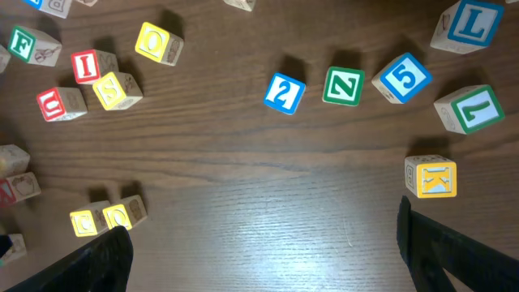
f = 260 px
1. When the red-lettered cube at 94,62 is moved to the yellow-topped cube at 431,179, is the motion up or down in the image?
down
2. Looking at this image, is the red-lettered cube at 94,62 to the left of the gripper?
yes
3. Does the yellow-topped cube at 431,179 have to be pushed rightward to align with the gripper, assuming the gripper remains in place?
no
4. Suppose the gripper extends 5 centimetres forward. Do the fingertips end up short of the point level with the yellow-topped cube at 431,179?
yes
